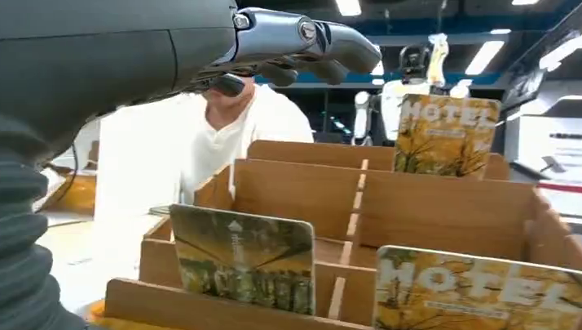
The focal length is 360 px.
Find the distance between pixel column 434, row 78 and the camera. In cm, please. Number only.
199

Tell me if pixel column 89, row 277 is beyond 10 cm from the camera.
yes

Which object, pixel column 436, row 74 or pixel column 57, row 182, has more distance to the camera?
pixel column 436, row 74

I need the actual distance from pixel column 376, row 131 to pixel column 390, row 100, not the on-screen one. In cm, please. Number only.
24

